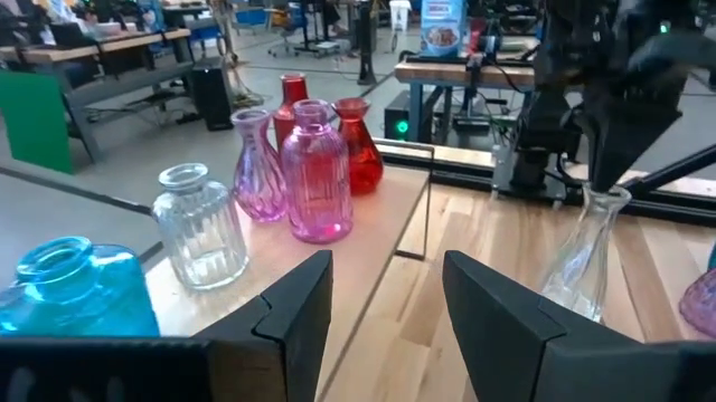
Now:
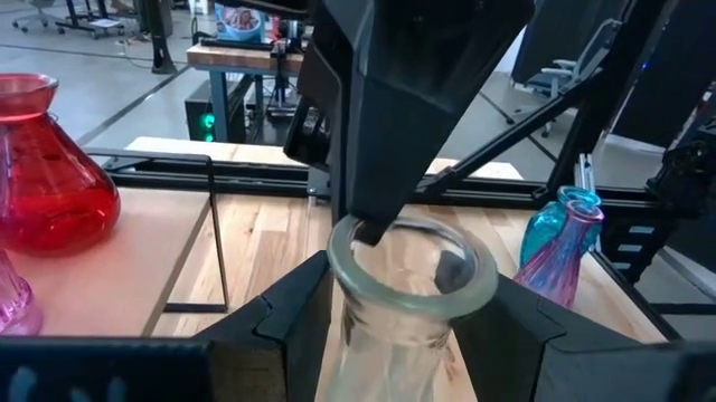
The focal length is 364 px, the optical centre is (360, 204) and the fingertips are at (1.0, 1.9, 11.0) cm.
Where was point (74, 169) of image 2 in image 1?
[367, 150]
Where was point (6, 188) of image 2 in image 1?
[343, 157]
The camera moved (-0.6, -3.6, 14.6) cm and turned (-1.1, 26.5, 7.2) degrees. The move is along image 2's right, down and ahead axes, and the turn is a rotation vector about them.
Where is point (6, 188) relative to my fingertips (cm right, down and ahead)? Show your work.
In image 1: (343, 157)
Lens distortion: small
Corrected for the turn = (343, 157) rotated by (1.1, -26.5, -7.2) degrees = (149, 157)
Disparity in x = 149 − 6 = 143 px
Pixels from centre = 149 − 360 = -211 px
Depth = (focal length × move right − pixels from centre × move ahead) ÷ disparity = (364 × (-0.6) − (-211) × 14.6) ÷ 143 = (-218.4 − (-3080.6)) ÷ 143 = 2862.2 ÷ 143 = 20.0 cm
Right of the camera ≈ -19.8 cm
Down from the camera ≈ -0.9 cm
From the fingertips = (right, down, depth) − fingertips = (-19.8, -0.9, 20.0) − (1.0, 1.9, 11.0) = (-20.8, -2.8, 9.0) cm
Between the fingers? no
